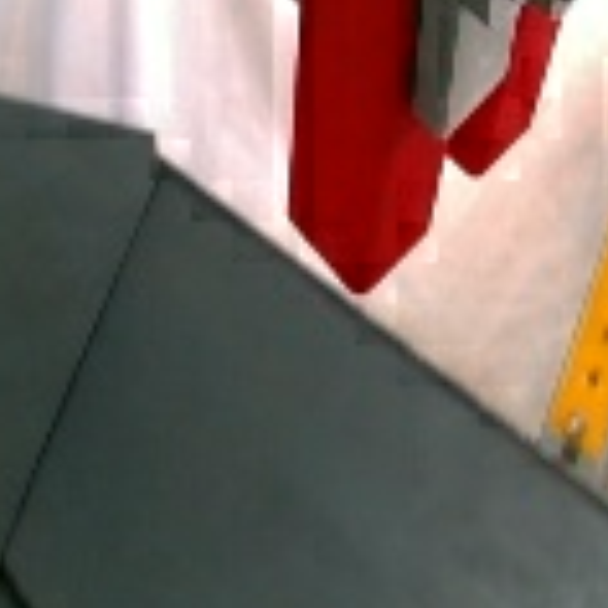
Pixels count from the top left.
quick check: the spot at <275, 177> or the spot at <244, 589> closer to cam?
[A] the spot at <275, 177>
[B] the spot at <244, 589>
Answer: B
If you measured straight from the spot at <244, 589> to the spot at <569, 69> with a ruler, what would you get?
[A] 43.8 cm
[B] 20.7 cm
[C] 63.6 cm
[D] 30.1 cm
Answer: D
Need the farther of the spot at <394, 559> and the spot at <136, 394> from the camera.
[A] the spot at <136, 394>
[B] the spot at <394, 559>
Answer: A
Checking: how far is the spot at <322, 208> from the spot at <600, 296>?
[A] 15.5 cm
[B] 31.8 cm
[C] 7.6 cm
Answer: B
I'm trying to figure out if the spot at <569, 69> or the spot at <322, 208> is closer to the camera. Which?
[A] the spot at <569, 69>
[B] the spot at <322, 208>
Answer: B
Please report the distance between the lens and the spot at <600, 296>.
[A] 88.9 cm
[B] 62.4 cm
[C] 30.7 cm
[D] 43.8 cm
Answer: D
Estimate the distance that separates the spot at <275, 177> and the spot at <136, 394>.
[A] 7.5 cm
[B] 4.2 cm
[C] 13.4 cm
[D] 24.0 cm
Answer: D
